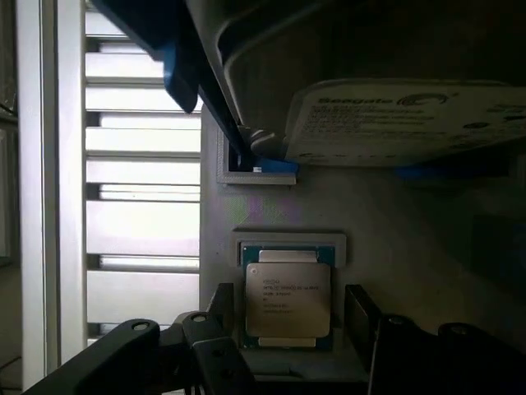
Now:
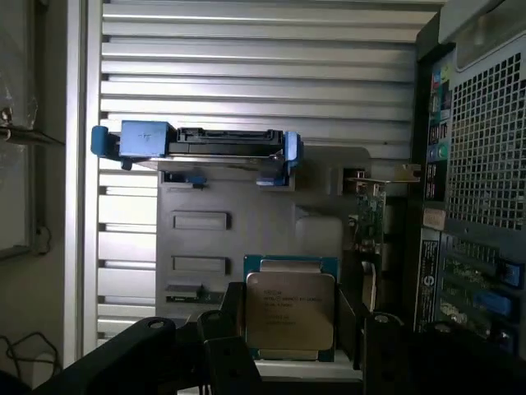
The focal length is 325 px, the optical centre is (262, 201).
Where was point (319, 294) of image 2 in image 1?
moved
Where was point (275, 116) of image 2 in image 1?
hidden
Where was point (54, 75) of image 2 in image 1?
hidden
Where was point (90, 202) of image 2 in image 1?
[70, 214]
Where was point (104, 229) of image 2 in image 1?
[98, 264]
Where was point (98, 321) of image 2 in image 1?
out of view
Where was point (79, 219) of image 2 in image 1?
[49, 246]
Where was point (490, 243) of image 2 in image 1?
out of view
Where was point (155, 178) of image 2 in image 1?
[195, 166]
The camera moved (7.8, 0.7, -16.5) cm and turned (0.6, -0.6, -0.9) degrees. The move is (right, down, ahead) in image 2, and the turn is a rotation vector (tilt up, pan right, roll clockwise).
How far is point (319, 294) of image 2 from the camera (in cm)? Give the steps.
Same point in image 1: it moved, so can't triangulate
Depth by eye ≈ 14.3 cm
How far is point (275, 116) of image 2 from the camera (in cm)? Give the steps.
Same point in image 1: hidden, so can't triangulate
Depth by eye ≈ 33.8 cm
